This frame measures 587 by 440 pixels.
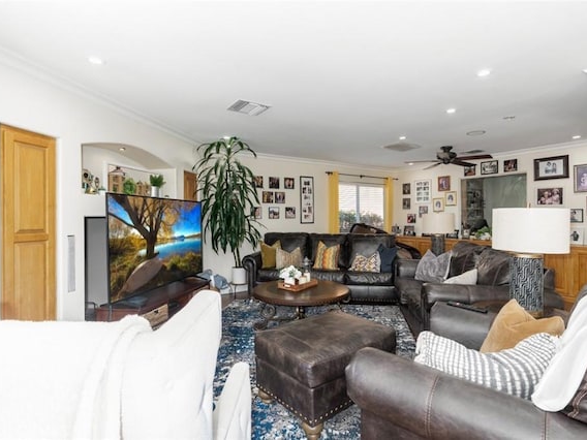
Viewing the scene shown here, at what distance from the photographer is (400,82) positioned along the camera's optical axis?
256 centimetres

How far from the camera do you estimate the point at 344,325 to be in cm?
220

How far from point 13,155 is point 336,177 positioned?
16.9 ft

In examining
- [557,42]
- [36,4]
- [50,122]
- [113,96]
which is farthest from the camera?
[113,96]

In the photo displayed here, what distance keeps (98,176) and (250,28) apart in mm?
2597

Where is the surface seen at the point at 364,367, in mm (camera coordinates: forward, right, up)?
(1241, 287, -594)

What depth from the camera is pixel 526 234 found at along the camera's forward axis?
6.15ft

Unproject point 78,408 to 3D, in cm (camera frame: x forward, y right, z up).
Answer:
(58, -40, -35)

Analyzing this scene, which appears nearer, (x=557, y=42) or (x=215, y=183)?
(x=557, y=42)

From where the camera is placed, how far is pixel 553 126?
12.7 feet

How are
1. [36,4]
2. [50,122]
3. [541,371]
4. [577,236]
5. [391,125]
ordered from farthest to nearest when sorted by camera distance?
1. [577,236]
2. [391,125]
3. [50,122]
4. [36,4]
5. [541,371]

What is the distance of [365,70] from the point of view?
2.36 meters

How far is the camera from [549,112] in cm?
333

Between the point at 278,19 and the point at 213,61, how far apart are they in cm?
72

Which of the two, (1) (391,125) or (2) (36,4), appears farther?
(1) (391,125)

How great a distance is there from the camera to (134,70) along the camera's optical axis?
7.86 ft

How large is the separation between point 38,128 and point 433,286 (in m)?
3.42

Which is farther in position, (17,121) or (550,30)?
(17,121)

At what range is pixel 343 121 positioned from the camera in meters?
3.68

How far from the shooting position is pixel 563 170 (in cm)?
488

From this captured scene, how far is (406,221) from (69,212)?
6.45m

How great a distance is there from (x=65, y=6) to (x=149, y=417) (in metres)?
2.06

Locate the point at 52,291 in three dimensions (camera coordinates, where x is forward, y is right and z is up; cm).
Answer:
(250, -192, -57)
